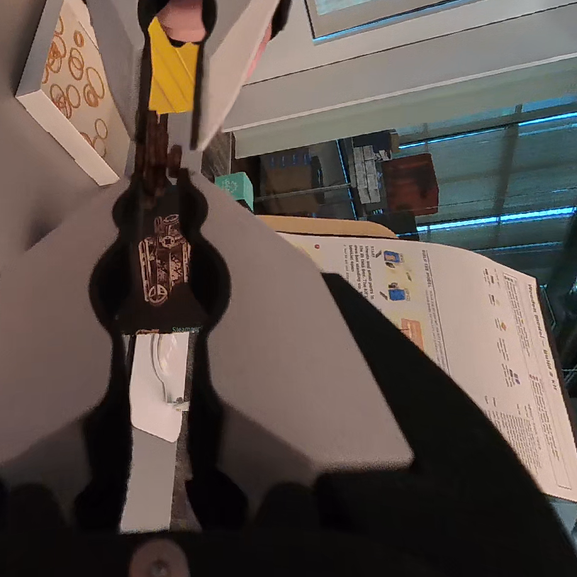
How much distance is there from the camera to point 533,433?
68.2cm

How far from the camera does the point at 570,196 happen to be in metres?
5.449

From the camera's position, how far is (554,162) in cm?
500.1

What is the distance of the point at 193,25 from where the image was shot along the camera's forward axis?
213 millimetres

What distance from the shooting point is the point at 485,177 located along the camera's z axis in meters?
5.158

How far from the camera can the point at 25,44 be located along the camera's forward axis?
0.457 m

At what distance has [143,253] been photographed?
2.031ft

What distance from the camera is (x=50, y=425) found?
0.066 m
